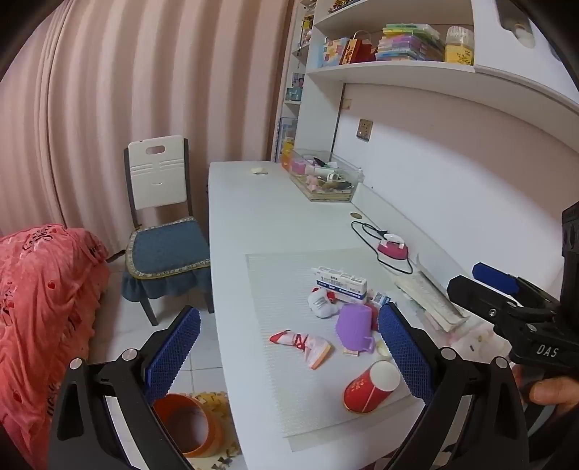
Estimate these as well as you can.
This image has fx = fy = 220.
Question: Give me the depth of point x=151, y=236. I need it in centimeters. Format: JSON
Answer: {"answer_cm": 100.5}

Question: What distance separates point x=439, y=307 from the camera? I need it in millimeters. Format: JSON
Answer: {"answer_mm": 406}

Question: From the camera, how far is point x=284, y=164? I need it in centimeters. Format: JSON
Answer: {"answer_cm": 114.6}

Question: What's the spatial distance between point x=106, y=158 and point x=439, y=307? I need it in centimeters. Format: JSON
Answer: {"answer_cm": 170.8}

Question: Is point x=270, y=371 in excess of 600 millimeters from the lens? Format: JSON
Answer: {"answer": false}

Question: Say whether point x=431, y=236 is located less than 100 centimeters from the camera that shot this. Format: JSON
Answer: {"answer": true}

